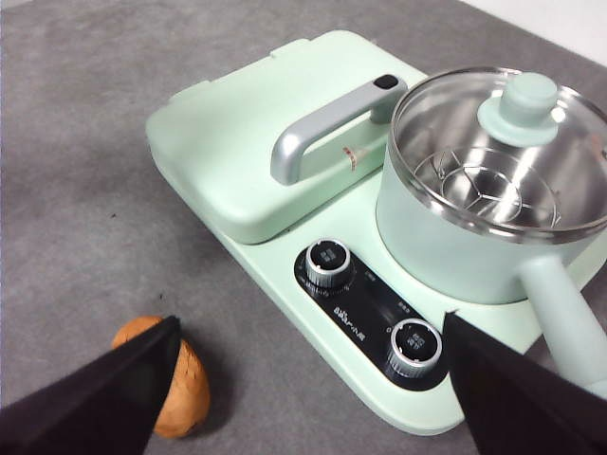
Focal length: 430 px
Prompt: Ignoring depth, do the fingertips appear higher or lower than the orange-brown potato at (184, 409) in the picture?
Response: Higher.

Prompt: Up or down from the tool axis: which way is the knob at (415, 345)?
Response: down

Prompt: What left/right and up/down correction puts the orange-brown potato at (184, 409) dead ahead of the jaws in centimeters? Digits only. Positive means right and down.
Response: [-8.6, 14.7]

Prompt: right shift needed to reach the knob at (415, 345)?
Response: Yes.

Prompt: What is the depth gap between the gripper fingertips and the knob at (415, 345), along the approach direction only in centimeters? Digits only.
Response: 12.6

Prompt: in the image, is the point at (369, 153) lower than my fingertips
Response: No.

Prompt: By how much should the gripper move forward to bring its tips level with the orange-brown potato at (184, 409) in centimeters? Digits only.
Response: 12.0

